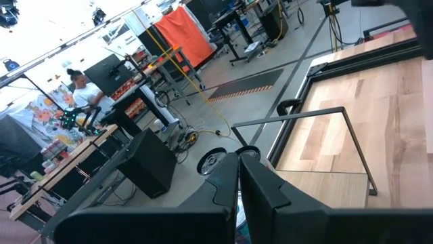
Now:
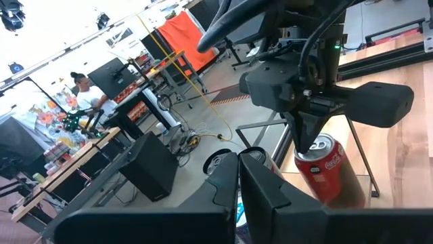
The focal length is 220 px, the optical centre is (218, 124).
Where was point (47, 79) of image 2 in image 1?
[42, 76]
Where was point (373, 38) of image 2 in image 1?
[371, 33]
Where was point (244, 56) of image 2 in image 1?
[242, 52]
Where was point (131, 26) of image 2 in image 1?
[128, 21]
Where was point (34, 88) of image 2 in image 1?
[29, 85]
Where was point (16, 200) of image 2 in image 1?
[14, 198]
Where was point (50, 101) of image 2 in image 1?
[46, 98]
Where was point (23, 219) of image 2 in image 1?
[21, 217]
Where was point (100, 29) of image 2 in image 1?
[96, 25]
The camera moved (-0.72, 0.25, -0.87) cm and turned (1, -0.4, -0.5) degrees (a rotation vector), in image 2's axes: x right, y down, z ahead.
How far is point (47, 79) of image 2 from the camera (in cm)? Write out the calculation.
In image 1: (42, 76)
Lens distortion: small
With the camera's turn undone = (42, 76) rotated by (-1, 0.4, 0.5) degrees = (46, 79)
Parallax in x = 46 − 47 = -1 px, too small to triangulate
Depth by eye ≈ 384.4 cm
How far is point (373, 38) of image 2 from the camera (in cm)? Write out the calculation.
In image 1: (371, 33)
Lens distortion: small
With the camera's turn undone = (371, 33) rotated by (-1, 0.4, 0.5) degrees = (373, 38)
Parallax in x = 373 − 373 = 0 px, too small to triangulate
Depth by eye ≈ 170.3 cm
